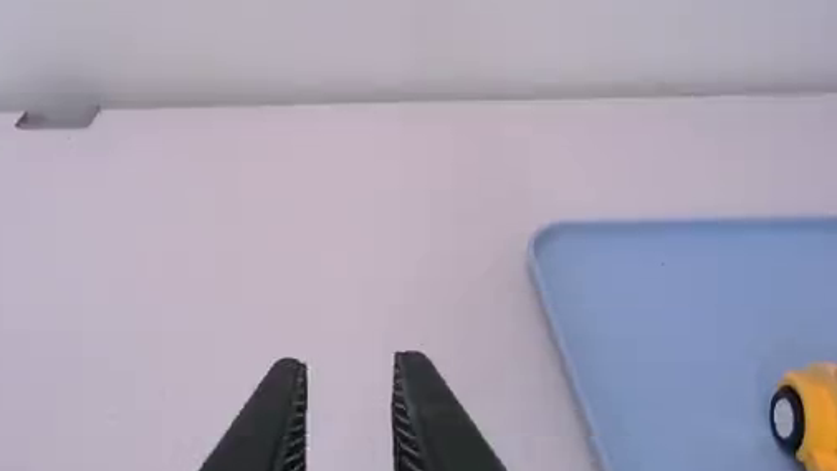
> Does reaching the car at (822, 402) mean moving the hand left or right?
Right
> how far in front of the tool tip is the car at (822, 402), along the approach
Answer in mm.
134 mm
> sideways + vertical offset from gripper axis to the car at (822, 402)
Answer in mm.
Right: 204 mm / down: 146 mm
